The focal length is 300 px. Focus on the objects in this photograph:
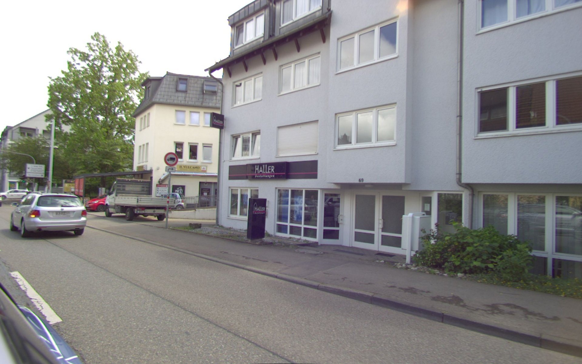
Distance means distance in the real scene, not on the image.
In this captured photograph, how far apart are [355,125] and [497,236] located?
5135 mm

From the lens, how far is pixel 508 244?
631cm

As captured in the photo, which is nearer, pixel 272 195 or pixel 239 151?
pixel 272 195

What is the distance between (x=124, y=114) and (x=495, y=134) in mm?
42532

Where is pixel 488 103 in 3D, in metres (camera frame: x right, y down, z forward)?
(5.08, -1.90, 7.61)

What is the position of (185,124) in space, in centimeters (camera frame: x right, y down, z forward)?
(-906, -495, 2724)

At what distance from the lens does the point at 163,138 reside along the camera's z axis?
26.9m

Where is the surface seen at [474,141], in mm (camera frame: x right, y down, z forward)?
(4772, -985, 7689)

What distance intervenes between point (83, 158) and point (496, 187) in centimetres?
3720

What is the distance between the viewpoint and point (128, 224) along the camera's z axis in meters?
14.6

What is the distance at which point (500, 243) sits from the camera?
601 centimetres

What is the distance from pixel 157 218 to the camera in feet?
57.6

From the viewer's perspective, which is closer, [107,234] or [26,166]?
[107,234]

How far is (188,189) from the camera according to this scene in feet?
88.8

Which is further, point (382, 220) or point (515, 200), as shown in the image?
point (382, 220)

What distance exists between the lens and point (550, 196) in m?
7.11

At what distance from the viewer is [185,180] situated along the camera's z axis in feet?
88.8

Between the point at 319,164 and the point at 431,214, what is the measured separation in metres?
4.22

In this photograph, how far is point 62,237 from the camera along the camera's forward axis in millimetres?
10142

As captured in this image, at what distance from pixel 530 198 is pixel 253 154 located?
1038cm

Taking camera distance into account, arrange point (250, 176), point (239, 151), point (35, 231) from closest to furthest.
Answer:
1. point (35, 231)
2. point (250, 176)
3. point (239, 151)

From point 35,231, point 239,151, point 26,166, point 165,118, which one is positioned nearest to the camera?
point 35,231

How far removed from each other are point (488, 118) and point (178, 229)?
39.5 feet
